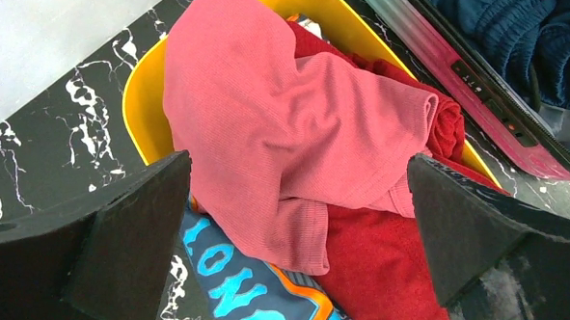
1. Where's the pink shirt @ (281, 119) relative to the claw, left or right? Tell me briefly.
Looks like left.
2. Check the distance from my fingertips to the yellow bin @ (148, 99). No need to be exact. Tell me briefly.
Estimated at 23 centimeters.
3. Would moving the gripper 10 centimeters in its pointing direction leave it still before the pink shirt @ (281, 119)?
No.
